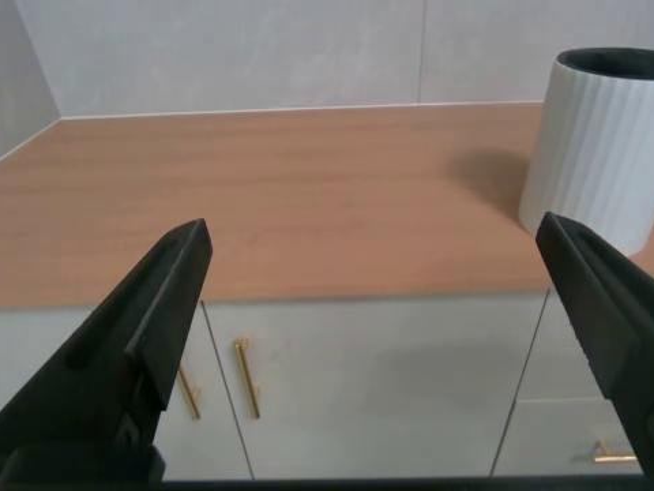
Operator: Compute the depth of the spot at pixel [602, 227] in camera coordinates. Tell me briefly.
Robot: The spot at pixel [602, 227] sits about 0.457 metres away.
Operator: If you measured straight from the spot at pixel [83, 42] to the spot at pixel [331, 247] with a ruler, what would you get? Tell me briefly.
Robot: About 0.756 metres.
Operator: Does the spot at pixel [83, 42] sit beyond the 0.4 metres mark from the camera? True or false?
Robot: True.
